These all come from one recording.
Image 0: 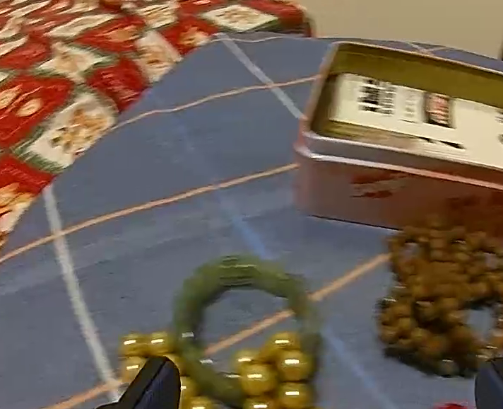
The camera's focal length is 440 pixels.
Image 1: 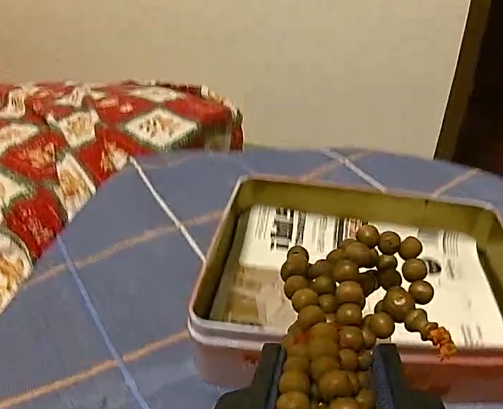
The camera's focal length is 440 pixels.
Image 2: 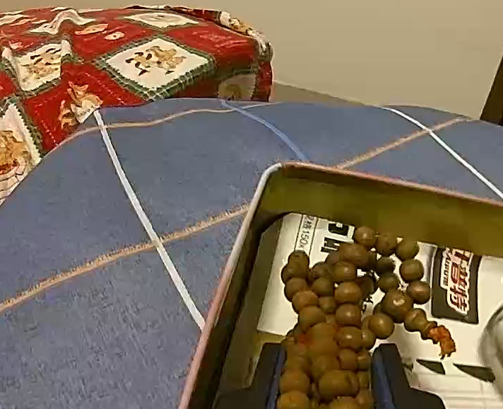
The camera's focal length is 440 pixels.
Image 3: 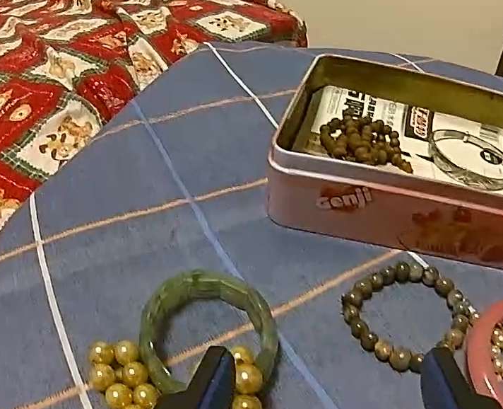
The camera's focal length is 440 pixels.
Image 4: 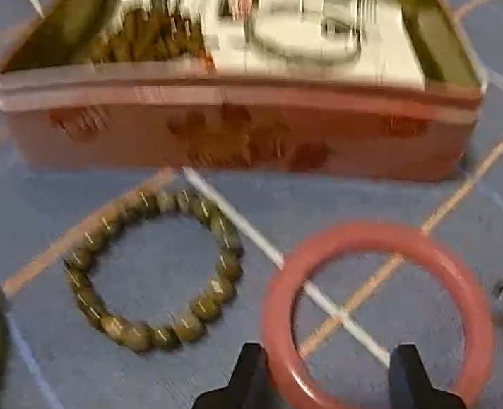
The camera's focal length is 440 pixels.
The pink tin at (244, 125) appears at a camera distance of 6 in.
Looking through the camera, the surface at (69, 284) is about 6 in away.
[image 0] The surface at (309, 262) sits 8 in from the camera.
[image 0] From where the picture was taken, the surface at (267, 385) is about 5 in away.
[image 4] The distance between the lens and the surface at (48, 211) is 7 in.
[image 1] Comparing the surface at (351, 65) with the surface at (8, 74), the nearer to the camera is the surface at (351, 65).
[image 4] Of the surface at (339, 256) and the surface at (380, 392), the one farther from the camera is the surface at (339, 256).
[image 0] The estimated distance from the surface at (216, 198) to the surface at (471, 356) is 6 in.
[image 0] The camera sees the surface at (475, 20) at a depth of 47 in.
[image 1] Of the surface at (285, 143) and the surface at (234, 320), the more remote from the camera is the surface at (285, 143).
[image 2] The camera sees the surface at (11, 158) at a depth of 9 in.
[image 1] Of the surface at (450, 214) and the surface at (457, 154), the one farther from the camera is the surface at (457, 154).
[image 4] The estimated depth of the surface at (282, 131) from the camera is 6 in.
